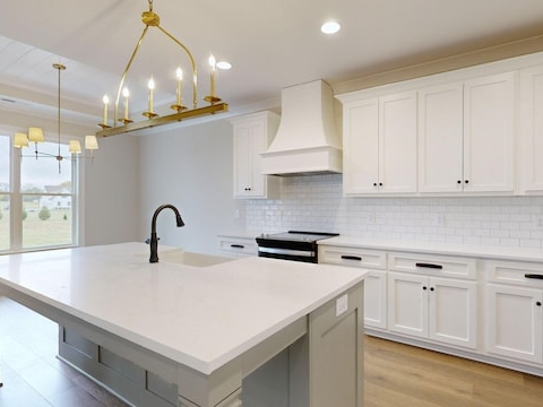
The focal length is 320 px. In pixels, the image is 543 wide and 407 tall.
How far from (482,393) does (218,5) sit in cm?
328

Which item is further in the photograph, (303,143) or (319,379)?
(303,143)

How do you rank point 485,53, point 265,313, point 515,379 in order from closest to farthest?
point 265,313
point 515,379
point 485,53

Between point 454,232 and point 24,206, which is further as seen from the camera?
point 24,206

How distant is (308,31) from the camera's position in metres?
2.55

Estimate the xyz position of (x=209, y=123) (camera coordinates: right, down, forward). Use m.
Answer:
(-0.95, -1.26, 5.06)

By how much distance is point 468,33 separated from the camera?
249 centimetres

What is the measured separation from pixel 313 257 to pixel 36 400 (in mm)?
2350

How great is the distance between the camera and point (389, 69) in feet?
10.6

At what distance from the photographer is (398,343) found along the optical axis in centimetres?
287

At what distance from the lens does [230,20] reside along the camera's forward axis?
2456 mm

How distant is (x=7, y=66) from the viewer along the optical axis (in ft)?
12.8

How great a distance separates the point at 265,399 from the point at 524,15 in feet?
10.1

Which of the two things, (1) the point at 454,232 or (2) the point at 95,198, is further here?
(2) the point at 95,198

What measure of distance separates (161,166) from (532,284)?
5539 millimetres

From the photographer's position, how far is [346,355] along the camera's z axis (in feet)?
5.24

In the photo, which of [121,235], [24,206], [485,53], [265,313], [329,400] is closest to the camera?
[265,313]

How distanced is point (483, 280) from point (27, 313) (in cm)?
479

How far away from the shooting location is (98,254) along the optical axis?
2510 mm

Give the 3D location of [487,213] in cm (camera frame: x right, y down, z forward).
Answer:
(203, 9, 282)

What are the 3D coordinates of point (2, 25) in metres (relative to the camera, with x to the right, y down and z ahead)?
(-2.03, -1.36, 2.56)

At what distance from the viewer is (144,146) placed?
20.5 feet

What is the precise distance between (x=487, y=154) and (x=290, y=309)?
2391 millimetres
